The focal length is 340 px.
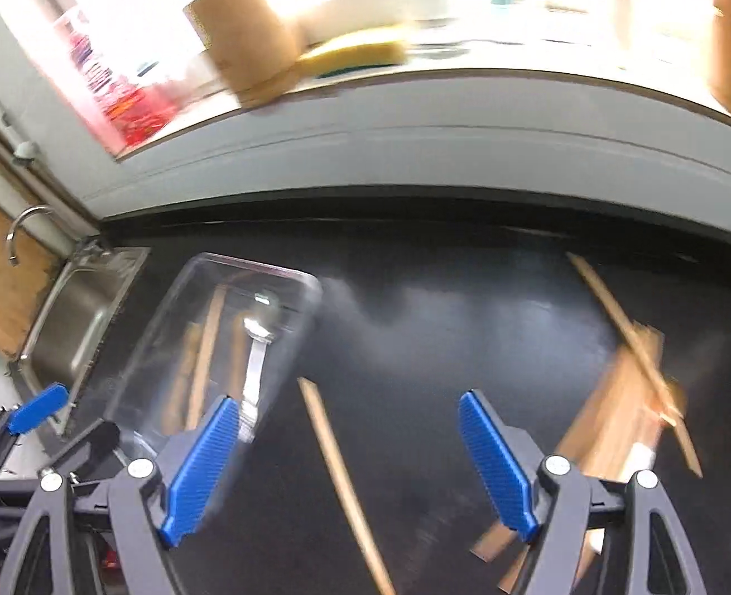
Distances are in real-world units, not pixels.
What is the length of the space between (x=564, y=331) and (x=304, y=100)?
323mm

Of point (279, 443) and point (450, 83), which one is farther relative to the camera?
point (279, 443)

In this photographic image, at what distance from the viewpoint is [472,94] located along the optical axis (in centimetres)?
24.0

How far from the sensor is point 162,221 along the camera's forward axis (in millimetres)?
560

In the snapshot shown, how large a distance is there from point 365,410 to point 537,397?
0.481ft

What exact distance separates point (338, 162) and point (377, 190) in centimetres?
5.3

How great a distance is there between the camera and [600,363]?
0.239 metres

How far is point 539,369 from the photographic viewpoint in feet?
0.841

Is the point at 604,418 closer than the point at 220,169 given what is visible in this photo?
Yes

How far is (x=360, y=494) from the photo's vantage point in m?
0.245

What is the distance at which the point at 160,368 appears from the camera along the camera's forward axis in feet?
1.190

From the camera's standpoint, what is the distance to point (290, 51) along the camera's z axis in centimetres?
26.1

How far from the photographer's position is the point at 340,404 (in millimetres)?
292

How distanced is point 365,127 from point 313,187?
0.122 meters

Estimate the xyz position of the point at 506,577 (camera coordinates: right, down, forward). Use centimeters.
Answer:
(10.9, 20.7, 17.4)

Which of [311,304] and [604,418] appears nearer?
[604,418]

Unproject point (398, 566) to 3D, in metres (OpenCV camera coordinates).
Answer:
(0.028, 0.206, 0.204)

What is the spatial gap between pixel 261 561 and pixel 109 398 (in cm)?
33.5

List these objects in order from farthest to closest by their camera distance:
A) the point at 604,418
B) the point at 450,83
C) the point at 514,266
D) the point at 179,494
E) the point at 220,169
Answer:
the point at 220,169, the point at 514,266, the point at 450,83, the point at 604,418, the point at 179,494

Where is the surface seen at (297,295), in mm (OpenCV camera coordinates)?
(-67, -2, 334)

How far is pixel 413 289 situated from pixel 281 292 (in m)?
0.135

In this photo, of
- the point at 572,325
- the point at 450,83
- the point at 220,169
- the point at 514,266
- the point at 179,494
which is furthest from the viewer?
the point at 220,169

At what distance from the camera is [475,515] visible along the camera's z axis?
8.31 inches
